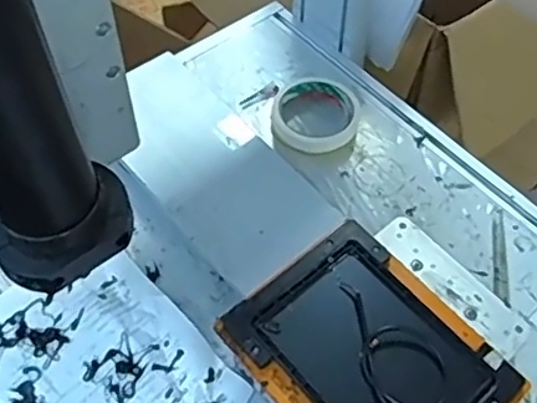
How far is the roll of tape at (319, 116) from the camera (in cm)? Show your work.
Endpoints: (269, 116), (359, 116)
Physical size ≈ 9.5 cm
Size in the image = 359 - 269 = 90 px
Focal length ≈ 700 px
Depth = focal length × physical size / size in the image = 700 × 9.5 / 90 = 73.9 cm
